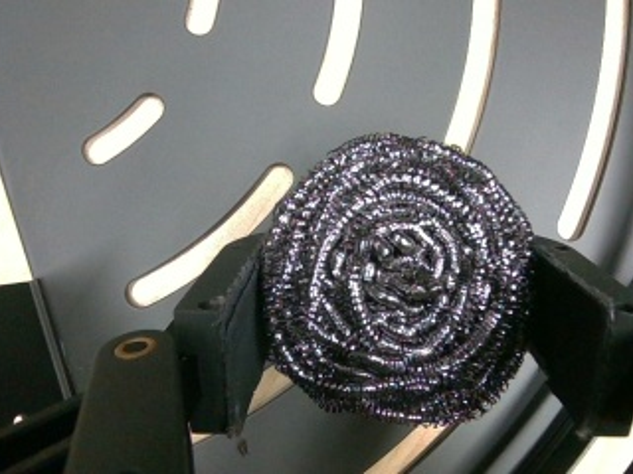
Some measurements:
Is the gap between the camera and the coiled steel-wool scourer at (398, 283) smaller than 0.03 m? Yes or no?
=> no
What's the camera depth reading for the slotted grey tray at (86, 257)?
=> 0.125 m
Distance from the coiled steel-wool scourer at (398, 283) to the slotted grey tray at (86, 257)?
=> 0.095 m
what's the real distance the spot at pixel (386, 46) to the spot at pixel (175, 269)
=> 0.088 m
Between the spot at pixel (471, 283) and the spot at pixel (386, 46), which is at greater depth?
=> the spot at pixel (386, 46)
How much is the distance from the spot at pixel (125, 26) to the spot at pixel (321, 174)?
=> 0.086 m
